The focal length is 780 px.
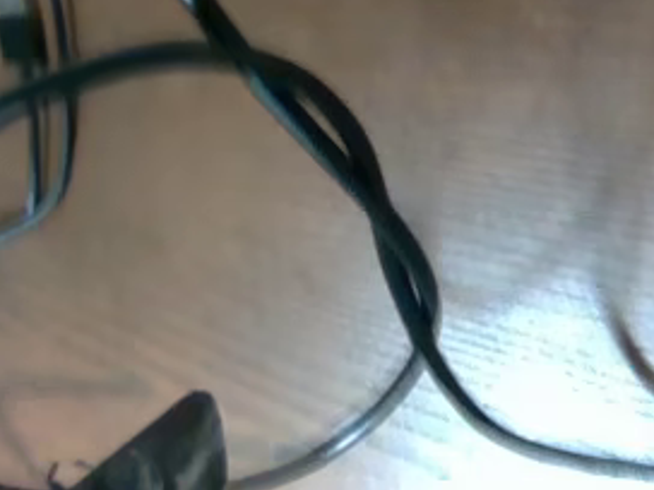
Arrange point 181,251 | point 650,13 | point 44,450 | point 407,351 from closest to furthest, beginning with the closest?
1. point 650,13
2. point 407,351
3. point 181,251
4. point 44,450

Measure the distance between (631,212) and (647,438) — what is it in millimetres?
67

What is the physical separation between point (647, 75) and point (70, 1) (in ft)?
0.757

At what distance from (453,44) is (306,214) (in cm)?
8.0

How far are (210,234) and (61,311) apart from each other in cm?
9.3

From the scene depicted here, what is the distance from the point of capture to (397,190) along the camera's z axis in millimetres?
256

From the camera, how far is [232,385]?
0.309m

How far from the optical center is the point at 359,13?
0.830 feet

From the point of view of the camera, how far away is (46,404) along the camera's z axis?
1.216 ft

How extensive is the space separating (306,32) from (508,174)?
8.7 cm

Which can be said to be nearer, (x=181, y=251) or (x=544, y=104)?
(x=544, y=104)

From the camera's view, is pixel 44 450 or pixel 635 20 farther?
pixel 44 450

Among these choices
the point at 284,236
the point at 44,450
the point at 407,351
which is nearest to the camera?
the point at 407,351

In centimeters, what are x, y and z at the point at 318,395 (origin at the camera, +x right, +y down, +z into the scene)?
(-0.2, 5.3, 28.8)

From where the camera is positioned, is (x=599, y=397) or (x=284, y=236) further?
(x=284, y=236)

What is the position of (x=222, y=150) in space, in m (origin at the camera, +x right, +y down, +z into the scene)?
(-0.037, -0.035, 0.294)

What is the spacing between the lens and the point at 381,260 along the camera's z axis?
25.8 centimetres

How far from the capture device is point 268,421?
30.2 centimetres

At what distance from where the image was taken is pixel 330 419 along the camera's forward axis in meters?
0.287

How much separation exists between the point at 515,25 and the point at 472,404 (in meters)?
0.122

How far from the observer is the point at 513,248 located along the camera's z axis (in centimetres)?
23.8

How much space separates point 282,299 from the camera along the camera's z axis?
0.950ft

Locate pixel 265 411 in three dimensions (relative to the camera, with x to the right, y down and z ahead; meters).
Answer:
(-0.021, 0.062, 0.302)
